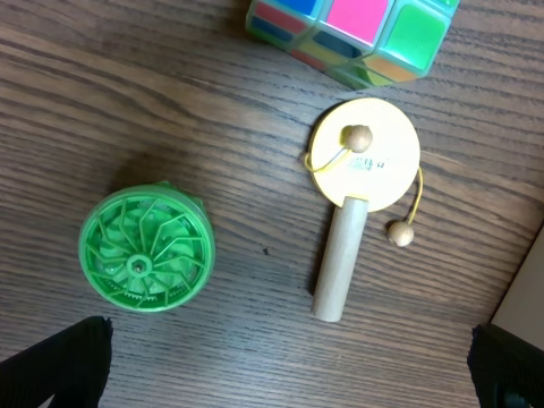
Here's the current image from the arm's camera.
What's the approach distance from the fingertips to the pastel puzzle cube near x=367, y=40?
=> 4.3 centimeters
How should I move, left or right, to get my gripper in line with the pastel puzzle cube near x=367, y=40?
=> right
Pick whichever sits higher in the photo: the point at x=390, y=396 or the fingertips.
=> the fingertips
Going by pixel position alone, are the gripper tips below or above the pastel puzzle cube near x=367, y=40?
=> below
